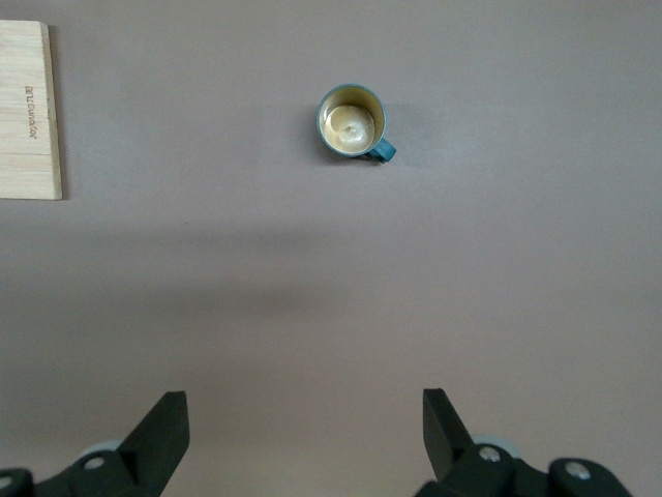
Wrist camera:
If the hand keeps moving straight where it points, how far until the fingertips are level with the handle near [383, 152]? Report lengths in centimeters. Digits only.

34.3

How far sideways must you move the gripper to be aligned with the handle near [383, 152]? Report lengths in centimeters.

7.5 to the right

Measure how far the handle near [383, 152] sits above or below the gripper's centerline in the wrist view. Report lengths in centimeters.

14.0 up

